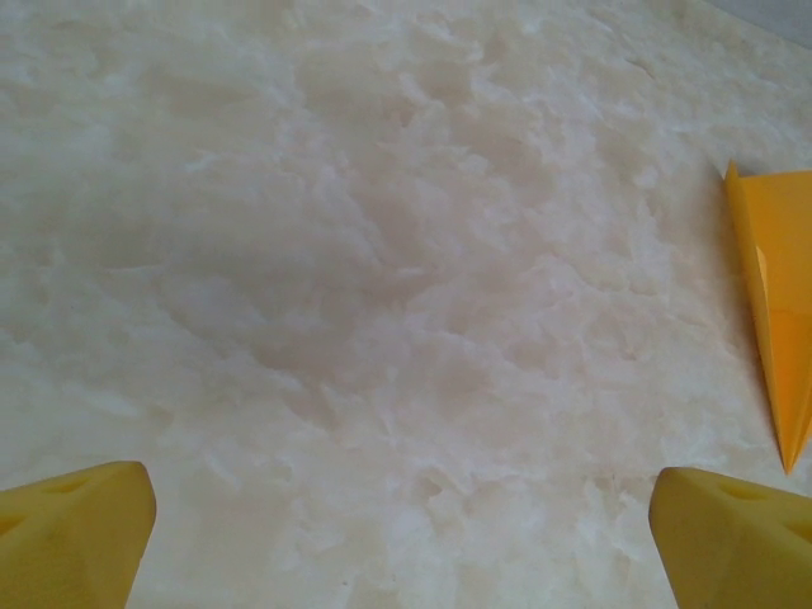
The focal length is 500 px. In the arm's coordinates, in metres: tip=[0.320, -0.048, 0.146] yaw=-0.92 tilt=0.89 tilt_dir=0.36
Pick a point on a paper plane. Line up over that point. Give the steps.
Paper plane: pixel (770, 206)
Going straight down, the gripper lands at: (295, 499)
Gap right in the picture ≈ 0.285 m
Gap up in the picture ≈ 0.181 m
Picture right, in the arm's axes = (cos(yaw), sin(yaw)) = (cos(-0.92), sin(-0.92)) = (0.606, -0.796)
Picture up, in the arm's axes = (-sin(yaw), cos(yaw)) = (0.796, 0.606)
Move = gap right × picture right + gap up × picture up = 0.285 × (0.606, -0.796) + 0.181 × (0.796, 0.606) = (0.317, -0.117) m
New position = tip + move = (0.320, -0.048) + (0.317, -0.117) = (0.637, -0.165) m
Distance to move = √(0.317² + (-0.117)²) = 0.338 m
Already lined up (within 0.02 m)? 0.338 ≥ 0.02, so no
